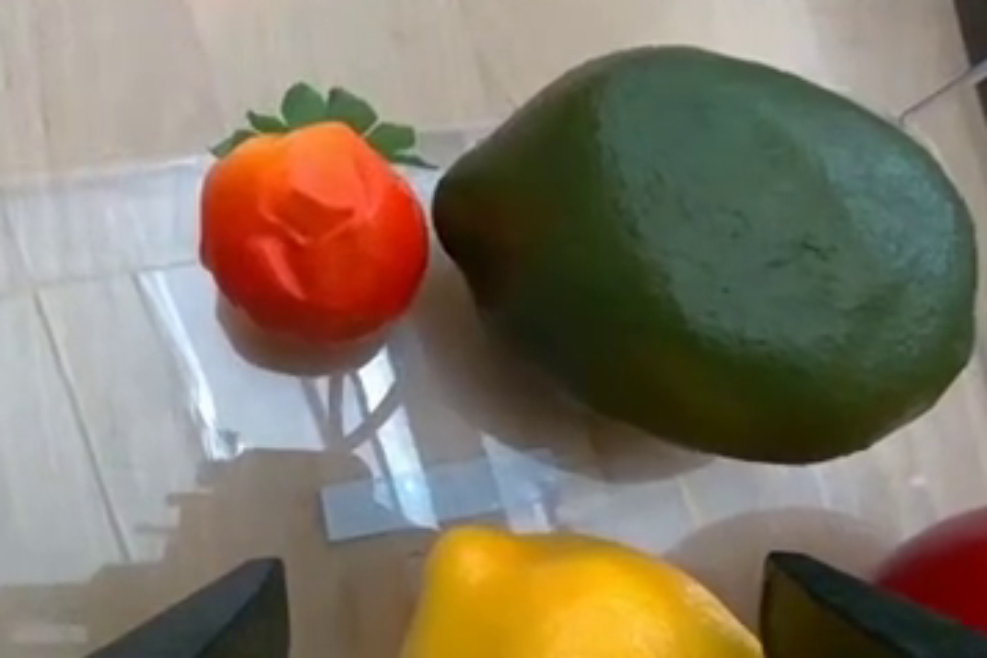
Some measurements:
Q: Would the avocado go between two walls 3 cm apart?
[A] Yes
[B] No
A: B
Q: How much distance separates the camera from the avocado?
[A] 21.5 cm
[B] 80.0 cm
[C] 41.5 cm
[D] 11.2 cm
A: D
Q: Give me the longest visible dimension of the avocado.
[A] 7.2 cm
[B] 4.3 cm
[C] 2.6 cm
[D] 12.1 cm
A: A
